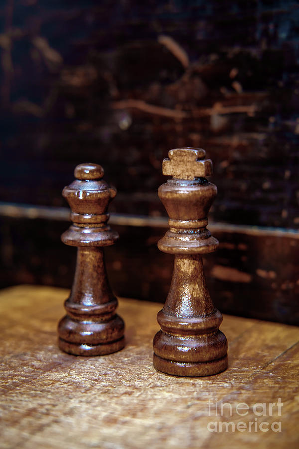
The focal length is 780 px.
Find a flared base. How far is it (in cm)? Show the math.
Pixel: (190, 367)
Endpoints: (154, 366), (226, 367)
Size in pixels = sqrt((226 - 154)^2 + (367 - 366)^2) = 72 px
Real size: about 2.2 cm
Depth = focal length * real size / size in pixels = 780 * 2.2 / 72 = 23.8 cm
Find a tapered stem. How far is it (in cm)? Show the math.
Pixel: (189, 289)
Endpoints: (188, 255), (189, 317)
Size in pixels = sqrt((189 - 188)^2 + (317 - 255)^2) = 62 px
Real size: about 1.9 cm
Depth = focal length * real size / size in pixels = 780 * 1.9 / 62 = 23.9 cm
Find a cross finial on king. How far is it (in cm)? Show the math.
Pixel: (187, 163)
Endpoints: (163, 163), (212, 164)
Size in pixels = sqrt((212 - 163)^2 + (164 - 163)^2) = 49 px
Real size: about 1.5 cm
Depth = focal length * real size / size in pixels = 780 * 1.5 / 49 = 23.9 cm
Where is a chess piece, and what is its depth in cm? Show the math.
Pixel: (189, 288)
Endpoints: (187, 148), (191, 375)
Size in pixels = sqrt((191 - 187)^2 + (375 - 148)^2) = 227 px
Real size: about 6.9 cm
Depth = focal length * real size / size in pixels = 780 * 6.9 / 227 = 23.7 cm
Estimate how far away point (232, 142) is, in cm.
29.7
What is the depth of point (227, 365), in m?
0.243
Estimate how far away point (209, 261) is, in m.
0.302
